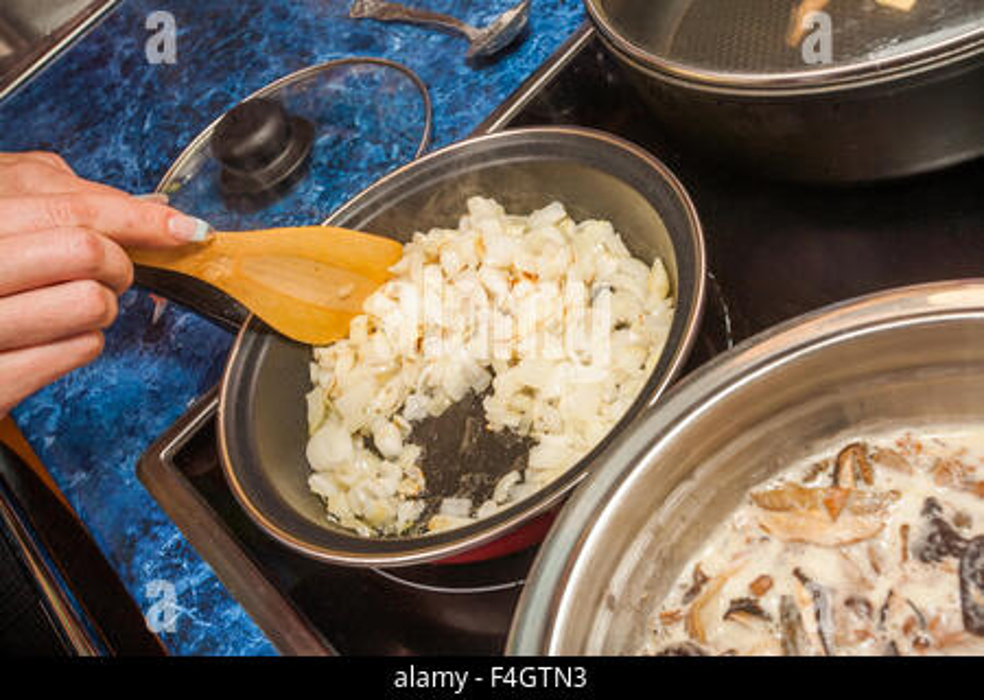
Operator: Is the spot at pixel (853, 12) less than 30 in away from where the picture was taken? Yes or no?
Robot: Yes.
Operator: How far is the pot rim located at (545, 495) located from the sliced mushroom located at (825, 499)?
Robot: 4.2 in.
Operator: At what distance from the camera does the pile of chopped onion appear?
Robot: 22.5 in.
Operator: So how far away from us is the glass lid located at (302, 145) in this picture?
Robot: 26.8 in.
